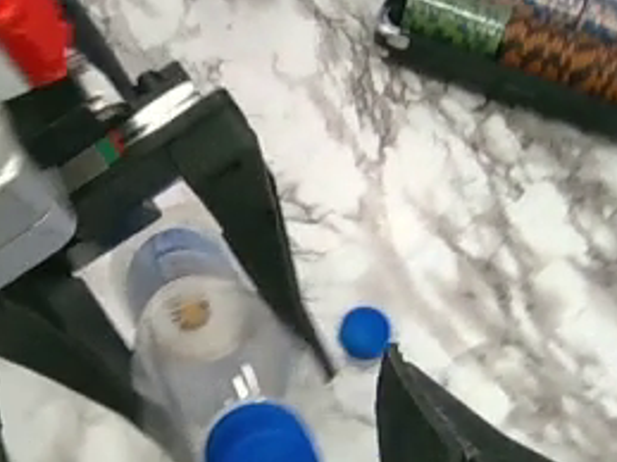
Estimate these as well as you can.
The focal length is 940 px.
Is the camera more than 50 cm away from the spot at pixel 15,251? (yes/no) No
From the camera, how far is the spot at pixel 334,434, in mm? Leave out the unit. 526
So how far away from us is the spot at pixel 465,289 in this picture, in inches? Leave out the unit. 22.8
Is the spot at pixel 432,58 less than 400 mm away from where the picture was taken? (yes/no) No
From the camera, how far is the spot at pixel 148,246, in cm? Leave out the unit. 35.5
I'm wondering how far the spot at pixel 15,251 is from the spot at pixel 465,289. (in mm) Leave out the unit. 421
